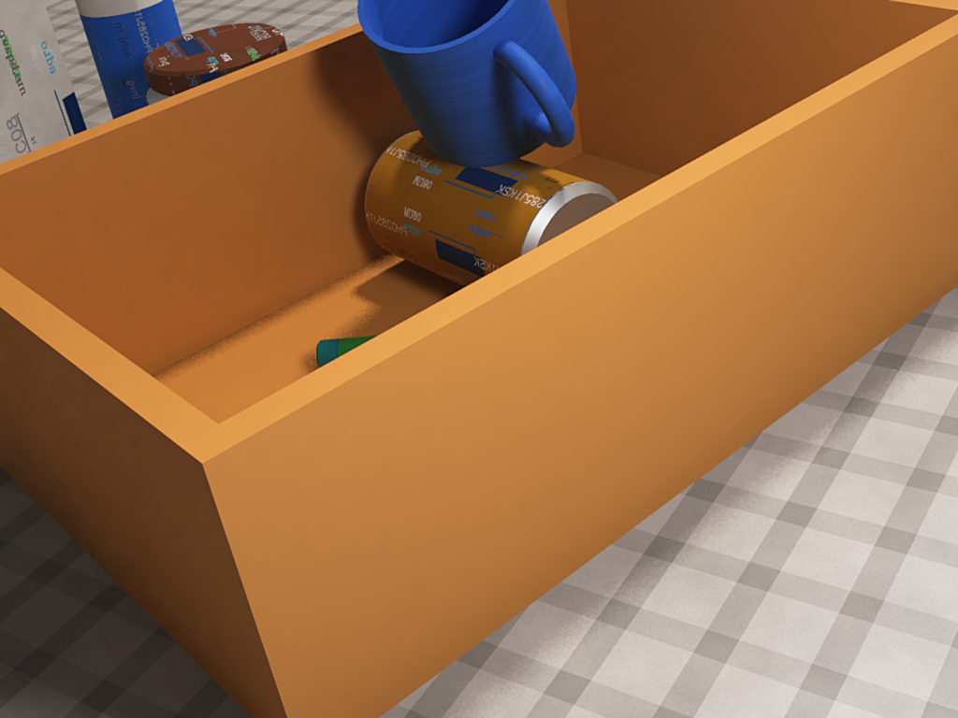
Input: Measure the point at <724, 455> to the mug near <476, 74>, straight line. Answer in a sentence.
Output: The straight-line distance between the point at <724, 455> and the mug near <476, 74> is 188 mm.
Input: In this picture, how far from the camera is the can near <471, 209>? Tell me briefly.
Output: The can near <471, 209> is at a depth of 561 mm.
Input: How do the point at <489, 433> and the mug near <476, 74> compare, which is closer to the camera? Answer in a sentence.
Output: Comparing how far the point at <489, 433> and the mug near <476, 74> are from the camera, the nearer is the point at <489, 433>.
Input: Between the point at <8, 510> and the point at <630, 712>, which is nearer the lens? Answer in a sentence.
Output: Of the point at <630, 712> and the point at <8, 510>, the shallower in depth is the point at <630, 712>.
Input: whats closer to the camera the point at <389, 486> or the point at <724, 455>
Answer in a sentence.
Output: Measured from the camera, the closer of the point at <389, 486> and the point at <724, 455> is the point at <389, 486>.
